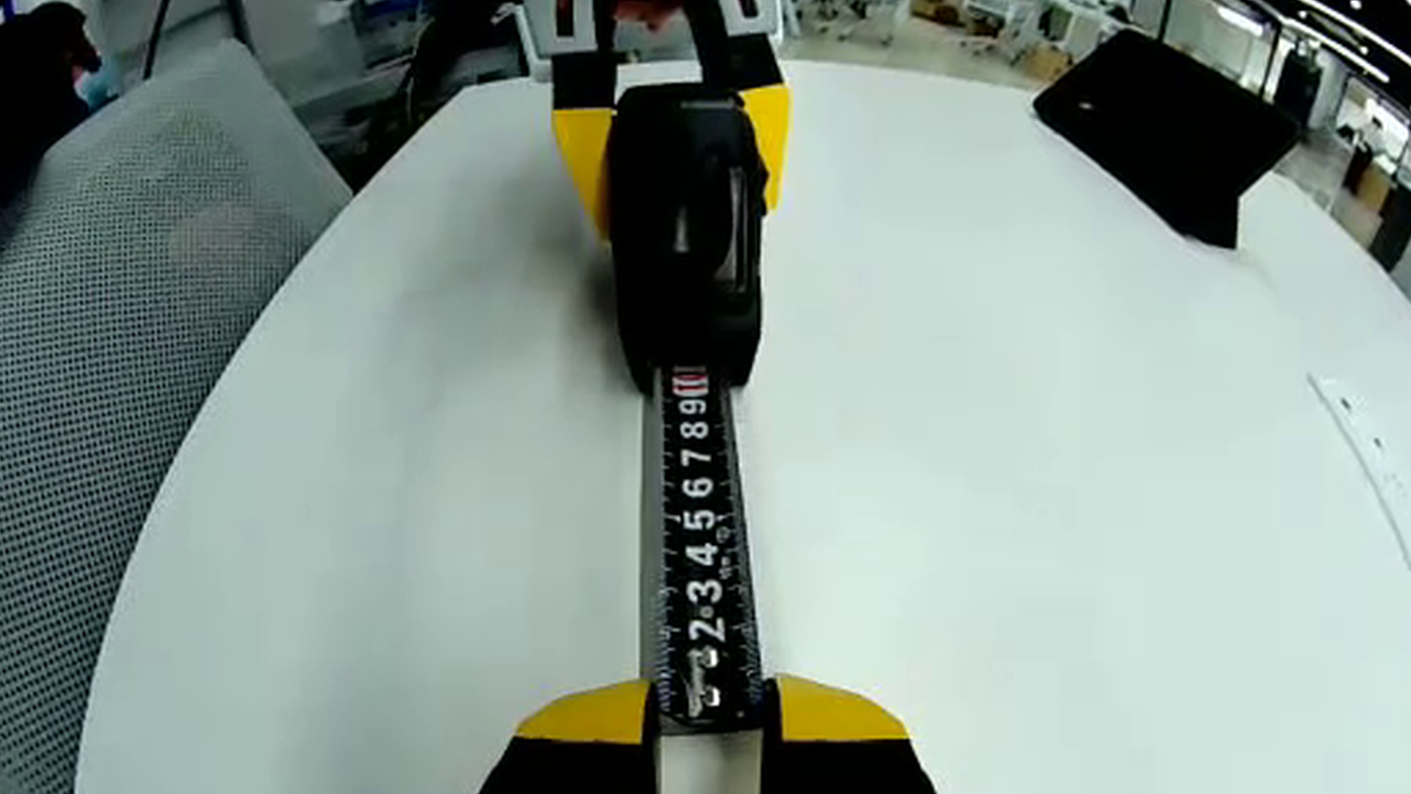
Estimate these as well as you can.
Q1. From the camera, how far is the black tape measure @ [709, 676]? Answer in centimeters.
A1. 11.7 cm

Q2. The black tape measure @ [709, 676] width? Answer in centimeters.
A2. 2.1 cm

